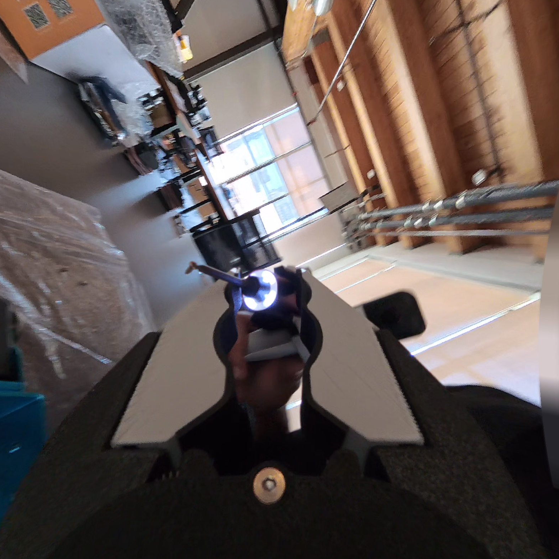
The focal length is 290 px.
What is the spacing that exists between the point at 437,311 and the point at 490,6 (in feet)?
7.89

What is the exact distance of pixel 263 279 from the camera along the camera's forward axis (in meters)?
0.13

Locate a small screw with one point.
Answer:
[192,266]

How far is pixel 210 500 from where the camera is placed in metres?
0.05

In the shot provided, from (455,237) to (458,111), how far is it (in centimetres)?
139.5

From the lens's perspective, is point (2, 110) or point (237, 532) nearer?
point (237, 532)

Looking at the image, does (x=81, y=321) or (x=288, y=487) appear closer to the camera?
(x=288, y=487)

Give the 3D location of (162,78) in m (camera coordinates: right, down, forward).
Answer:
(-0.869, -1.456, 2.230)

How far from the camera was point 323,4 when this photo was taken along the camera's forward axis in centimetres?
389.1

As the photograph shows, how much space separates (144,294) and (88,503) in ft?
0.91

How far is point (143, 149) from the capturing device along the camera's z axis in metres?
0.46

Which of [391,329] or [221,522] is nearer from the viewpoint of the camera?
[221,522]

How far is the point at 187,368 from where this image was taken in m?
0.08

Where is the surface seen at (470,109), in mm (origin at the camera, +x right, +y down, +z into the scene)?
(1988, -1739, 3196)

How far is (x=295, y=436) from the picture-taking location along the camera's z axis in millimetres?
291

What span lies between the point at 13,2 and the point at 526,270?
3540 mm

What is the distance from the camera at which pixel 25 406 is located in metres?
0.11

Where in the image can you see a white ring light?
[259, 290]

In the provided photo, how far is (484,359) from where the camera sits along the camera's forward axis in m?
1.99
